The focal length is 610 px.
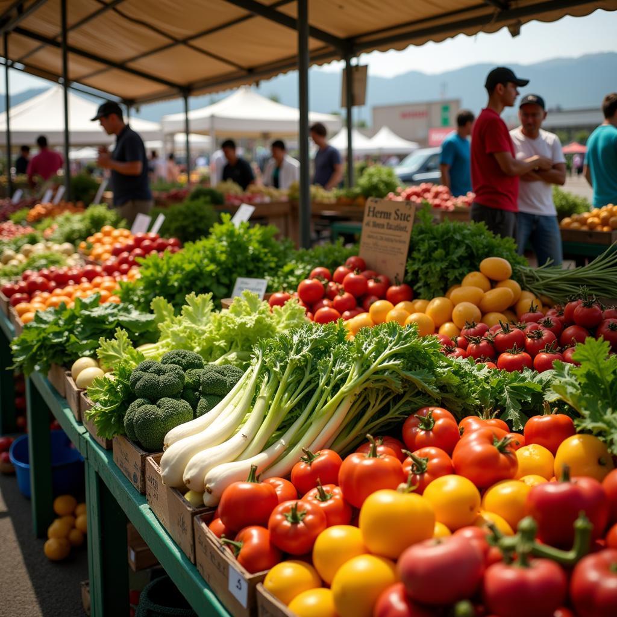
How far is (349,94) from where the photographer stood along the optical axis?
7742 mm

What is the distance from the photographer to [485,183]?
4.65m

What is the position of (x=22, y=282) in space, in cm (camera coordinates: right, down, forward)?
(-216, -20, 461)

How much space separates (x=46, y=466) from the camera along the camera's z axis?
363 centimetres

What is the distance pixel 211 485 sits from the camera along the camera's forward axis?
1.65m

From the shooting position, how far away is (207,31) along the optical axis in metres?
7.88

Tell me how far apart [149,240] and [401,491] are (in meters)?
4.14

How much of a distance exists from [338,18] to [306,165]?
7.37 feet

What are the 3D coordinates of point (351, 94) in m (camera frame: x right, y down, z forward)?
(0.55, -2.72, 7.77)

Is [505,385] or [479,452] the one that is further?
[505,385]

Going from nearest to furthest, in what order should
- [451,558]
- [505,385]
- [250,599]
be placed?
1. [451,558]
2. [250,599]
3. [505,385]

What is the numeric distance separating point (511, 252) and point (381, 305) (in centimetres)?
75

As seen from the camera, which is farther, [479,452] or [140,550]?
[140,550]

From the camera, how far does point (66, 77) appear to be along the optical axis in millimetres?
8969

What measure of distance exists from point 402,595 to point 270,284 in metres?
2.63

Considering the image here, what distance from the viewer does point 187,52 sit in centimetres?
894

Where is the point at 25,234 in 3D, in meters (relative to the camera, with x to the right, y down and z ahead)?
(-3.37, -0.89, 7.27)

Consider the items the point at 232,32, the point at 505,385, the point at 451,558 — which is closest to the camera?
the point at 451,558

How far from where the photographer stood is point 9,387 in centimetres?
500

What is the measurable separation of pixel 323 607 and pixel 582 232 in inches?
199

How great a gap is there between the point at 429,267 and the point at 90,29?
8165mm

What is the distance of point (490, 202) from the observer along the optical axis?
466cm

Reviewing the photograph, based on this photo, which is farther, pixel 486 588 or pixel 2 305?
pixel 2 305
